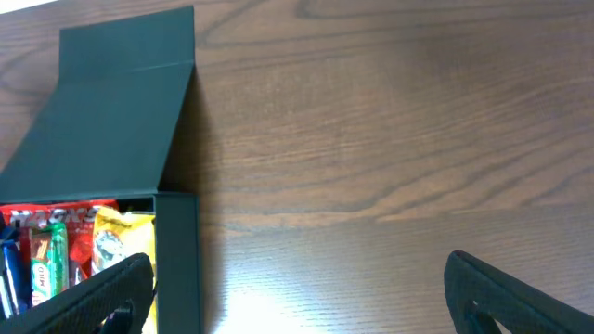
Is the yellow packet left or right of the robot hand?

left

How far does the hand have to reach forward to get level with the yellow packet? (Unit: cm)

16.0 cm

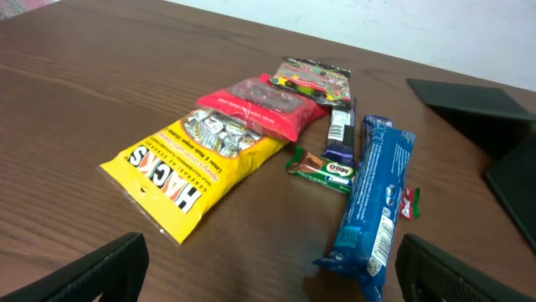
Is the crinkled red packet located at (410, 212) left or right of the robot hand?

right

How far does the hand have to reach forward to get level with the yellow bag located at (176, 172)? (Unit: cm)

14.2 cm

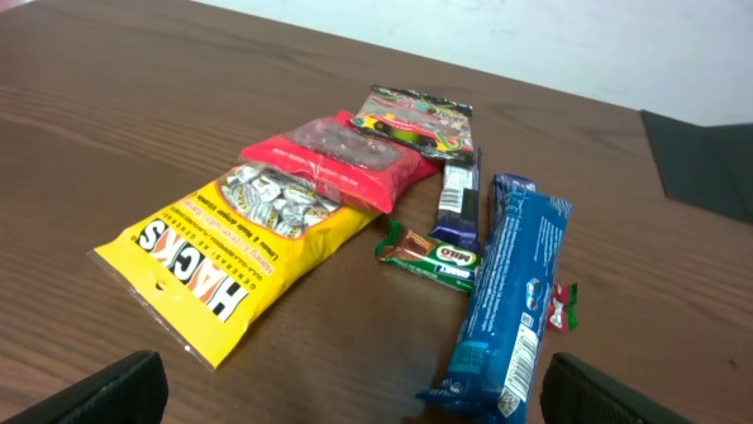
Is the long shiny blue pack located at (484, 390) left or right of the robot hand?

right

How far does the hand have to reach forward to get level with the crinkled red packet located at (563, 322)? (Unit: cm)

14.7 cm

